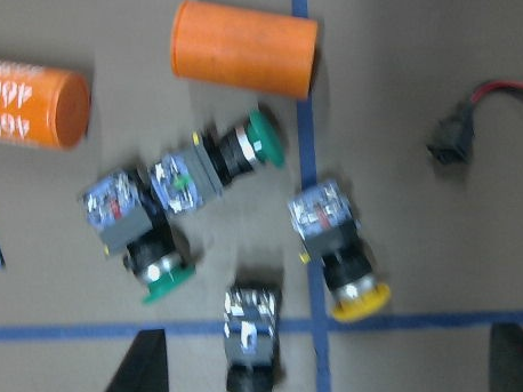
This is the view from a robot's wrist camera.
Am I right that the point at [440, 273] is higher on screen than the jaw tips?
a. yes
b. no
a
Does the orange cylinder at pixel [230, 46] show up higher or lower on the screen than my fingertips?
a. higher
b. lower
a
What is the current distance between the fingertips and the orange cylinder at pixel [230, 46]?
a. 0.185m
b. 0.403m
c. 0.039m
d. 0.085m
a
